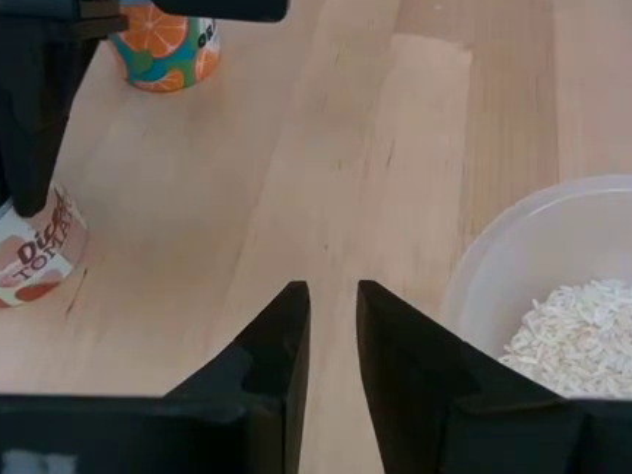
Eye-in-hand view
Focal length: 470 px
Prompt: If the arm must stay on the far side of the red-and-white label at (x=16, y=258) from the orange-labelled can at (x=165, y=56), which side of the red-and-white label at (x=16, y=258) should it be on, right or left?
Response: left

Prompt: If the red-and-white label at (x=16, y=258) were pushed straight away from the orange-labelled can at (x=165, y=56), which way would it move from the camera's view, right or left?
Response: left

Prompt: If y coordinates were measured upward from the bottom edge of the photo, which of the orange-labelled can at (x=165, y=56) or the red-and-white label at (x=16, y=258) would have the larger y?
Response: the orange-labelled can

